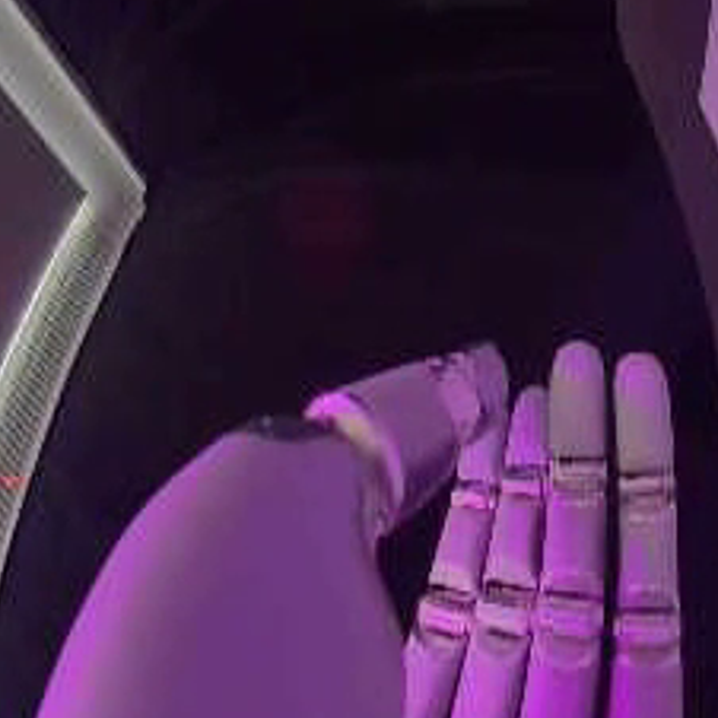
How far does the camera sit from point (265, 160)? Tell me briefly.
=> Roughly 108.2 cm.
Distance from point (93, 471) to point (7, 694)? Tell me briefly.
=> Just about 66.9 cm.
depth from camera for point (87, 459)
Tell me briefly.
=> 100.6 cm, roughly.
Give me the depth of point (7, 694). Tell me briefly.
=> It's 86.5 cm away.
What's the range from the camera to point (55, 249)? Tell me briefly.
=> Estimated at 126.1 cm.
